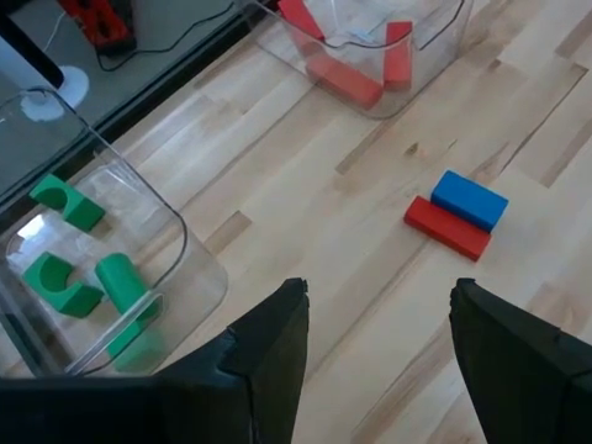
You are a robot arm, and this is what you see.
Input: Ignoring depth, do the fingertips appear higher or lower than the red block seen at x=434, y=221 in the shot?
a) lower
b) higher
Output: a)
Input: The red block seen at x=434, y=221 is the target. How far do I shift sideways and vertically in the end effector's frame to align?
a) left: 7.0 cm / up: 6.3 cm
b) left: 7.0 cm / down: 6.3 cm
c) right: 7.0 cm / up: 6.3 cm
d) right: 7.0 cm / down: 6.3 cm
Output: d)
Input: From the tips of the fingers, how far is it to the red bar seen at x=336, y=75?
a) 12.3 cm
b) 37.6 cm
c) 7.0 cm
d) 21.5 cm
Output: b)
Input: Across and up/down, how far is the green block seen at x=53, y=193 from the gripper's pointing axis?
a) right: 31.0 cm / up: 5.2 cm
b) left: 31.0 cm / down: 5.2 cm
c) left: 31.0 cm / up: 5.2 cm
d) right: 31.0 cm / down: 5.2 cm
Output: b)
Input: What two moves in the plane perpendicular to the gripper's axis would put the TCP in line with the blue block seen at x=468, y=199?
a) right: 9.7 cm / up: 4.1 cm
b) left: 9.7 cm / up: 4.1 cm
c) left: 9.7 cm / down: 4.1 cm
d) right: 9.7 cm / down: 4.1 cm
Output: d)
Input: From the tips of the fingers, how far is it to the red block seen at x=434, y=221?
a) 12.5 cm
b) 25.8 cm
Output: b)
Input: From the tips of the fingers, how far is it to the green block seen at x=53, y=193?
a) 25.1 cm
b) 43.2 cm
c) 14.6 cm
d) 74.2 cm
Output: b)
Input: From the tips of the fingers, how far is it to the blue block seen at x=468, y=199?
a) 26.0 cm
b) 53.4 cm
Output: a)
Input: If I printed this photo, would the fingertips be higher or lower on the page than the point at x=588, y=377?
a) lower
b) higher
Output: b)
